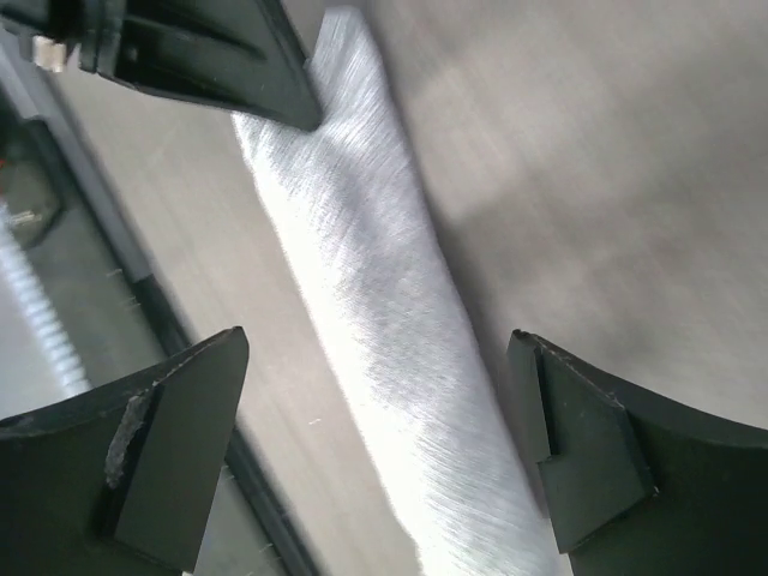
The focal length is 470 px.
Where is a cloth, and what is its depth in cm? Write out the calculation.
Pixel: (337, 186)
Opposite edges: (318, 336), (454, 287)
Size in pixels = sqrt((454 - 318)^2 + (336 - 287)^2) = 145 px
Actual size ≈ 6.6 cm
Depth = focal length * actual size / size in pixels = 470 * 6.6 / 145 = 21.4 cm
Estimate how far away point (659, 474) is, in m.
0.07
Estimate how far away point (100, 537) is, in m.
0.08
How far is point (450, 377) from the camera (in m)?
0.20
